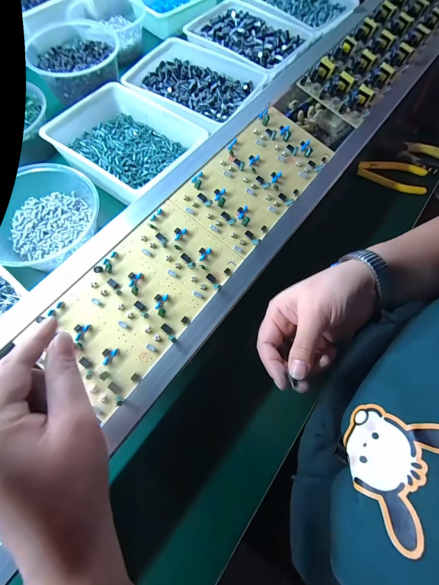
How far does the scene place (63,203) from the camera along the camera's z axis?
359mm

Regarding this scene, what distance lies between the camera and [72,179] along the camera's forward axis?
35.7cm

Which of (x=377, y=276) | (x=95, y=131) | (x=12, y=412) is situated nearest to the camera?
(x=12, y=412)

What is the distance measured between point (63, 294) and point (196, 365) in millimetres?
177

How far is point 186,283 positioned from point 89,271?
0.095 metres

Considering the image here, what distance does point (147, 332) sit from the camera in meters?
0.251

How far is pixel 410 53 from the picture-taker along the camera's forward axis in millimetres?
422

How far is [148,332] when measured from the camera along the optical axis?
9.91 inches

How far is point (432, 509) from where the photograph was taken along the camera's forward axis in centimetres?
15.0

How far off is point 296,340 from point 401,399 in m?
0.086

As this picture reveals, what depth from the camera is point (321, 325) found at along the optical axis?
0.749ft

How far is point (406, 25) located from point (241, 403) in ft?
2.185

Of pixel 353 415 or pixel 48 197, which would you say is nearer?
pixel 353 415

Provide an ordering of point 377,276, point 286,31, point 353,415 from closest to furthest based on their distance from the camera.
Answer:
point 353,415 < point 377,276 < point 286,31

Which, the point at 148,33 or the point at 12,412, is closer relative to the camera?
the point at 12,412

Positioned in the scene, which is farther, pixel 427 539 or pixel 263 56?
pixel 263 56

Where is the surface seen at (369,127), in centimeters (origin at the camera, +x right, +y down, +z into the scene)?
(21.3, -23.4, 37.4)

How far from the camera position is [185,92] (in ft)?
1.466

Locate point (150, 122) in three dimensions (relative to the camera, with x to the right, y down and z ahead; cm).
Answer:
(-11.0, -27.1, 42.2)

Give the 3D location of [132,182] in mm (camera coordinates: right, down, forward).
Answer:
(-125, -159, 379)

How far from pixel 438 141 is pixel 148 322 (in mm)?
586

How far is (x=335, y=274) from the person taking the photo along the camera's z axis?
245 millimetres

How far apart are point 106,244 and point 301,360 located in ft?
0.721
